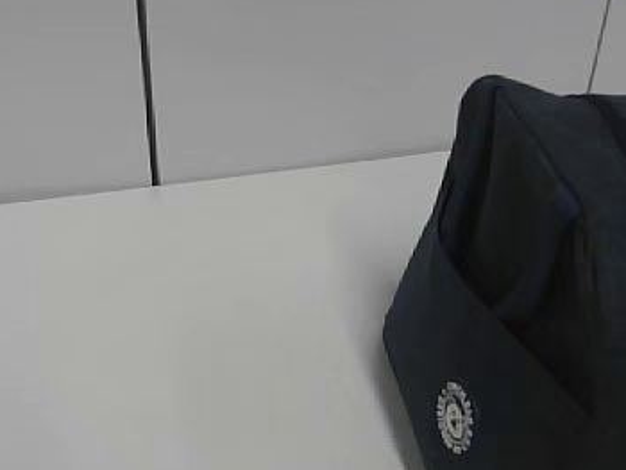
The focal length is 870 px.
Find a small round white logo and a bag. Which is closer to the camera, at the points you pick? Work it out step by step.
Small round white logo: pixel (453, 406), depth ≈ 36.6 cm
Bag: pixel (612, 326), depth ≈ 27.3 cm
Compare the depths: 27.3 < 36.6
Answer: bag
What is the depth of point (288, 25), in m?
0.536
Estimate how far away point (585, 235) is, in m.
0.287
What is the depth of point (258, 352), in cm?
45.4
